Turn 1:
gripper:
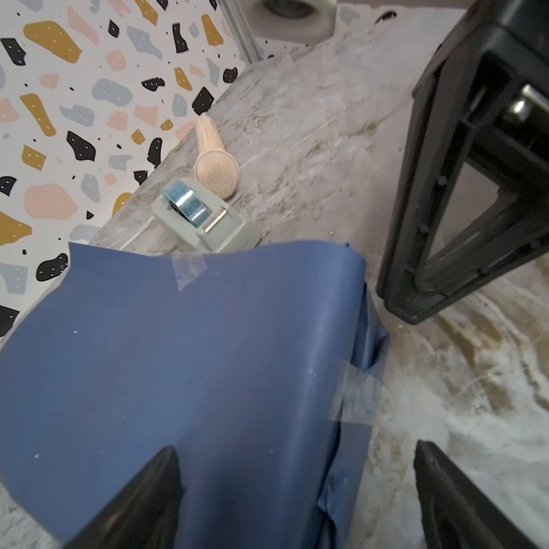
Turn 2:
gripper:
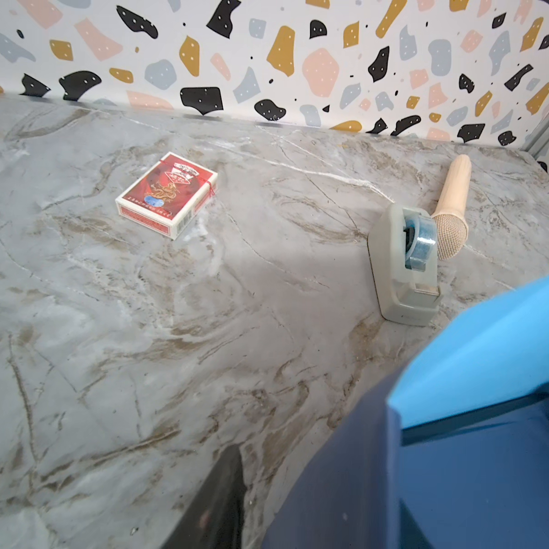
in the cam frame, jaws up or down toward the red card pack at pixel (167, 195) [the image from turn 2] up
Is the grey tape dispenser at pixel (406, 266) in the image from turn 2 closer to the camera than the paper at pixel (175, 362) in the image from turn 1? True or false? false
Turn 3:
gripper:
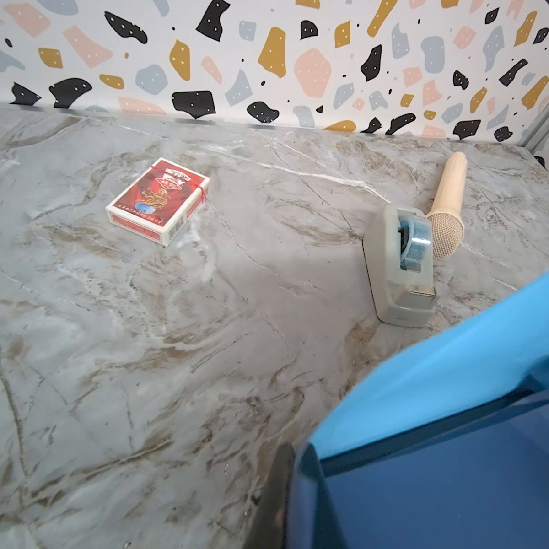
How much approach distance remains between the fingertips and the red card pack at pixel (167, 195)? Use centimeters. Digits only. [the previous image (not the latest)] 24.8
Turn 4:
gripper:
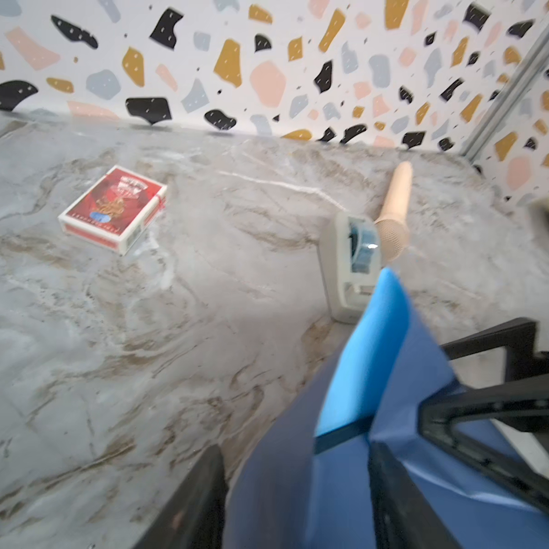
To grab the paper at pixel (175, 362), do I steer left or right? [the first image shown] left
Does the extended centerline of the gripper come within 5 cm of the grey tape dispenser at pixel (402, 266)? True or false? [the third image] false
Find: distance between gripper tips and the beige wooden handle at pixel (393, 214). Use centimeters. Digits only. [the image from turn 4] 34.9
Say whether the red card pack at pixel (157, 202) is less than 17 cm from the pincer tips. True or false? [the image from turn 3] false
